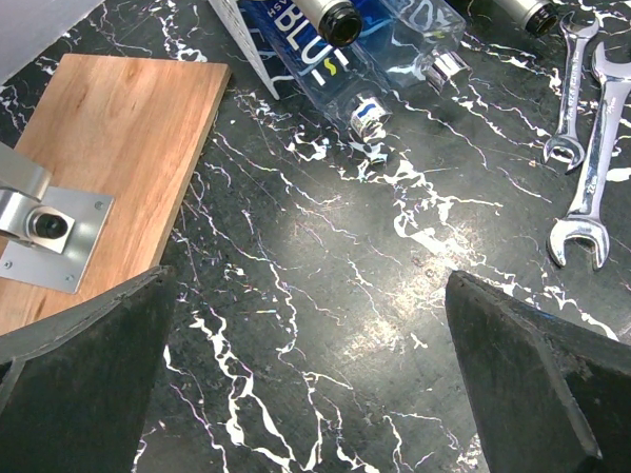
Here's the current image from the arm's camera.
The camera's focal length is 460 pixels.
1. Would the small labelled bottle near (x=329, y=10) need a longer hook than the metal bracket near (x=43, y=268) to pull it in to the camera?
no
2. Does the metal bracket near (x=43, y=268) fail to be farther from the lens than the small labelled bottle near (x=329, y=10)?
no
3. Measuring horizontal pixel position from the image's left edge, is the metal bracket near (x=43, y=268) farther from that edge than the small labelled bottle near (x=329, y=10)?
no
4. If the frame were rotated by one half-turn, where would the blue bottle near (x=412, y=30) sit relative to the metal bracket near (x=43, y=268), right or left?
left
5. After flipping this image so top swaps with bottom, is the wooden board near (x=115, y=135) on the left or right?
left
